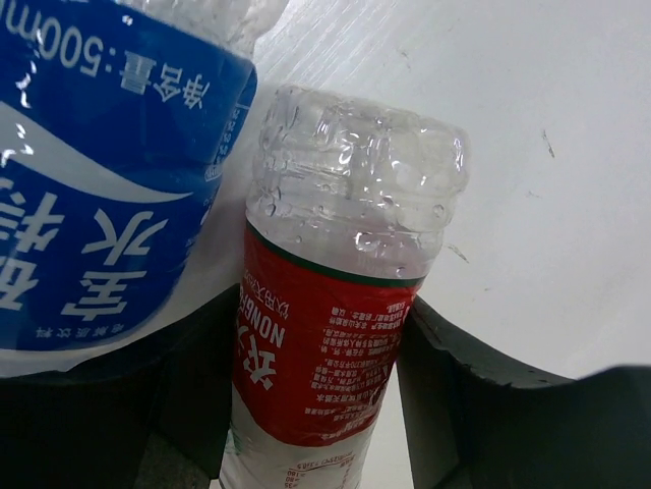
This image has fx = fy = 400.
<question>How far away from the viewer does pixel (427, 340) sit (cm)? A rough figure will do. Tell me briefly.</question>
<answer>The range from the camera to pixel (427, 340) is 9 cm.</answer>
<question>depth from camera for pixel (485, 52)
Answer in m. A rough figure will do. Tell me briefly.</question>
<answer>In this image, the depth of pixel (485, 52) is roughly 0.15 m.</answer>
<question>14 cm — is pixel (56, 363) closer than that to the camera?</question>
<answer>yes</answer>
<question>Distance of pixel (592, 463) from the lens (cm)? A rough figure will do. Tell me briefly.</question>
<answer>In camera coordinates, pixel (592, 463) has a depth of 4 cm.</answer>
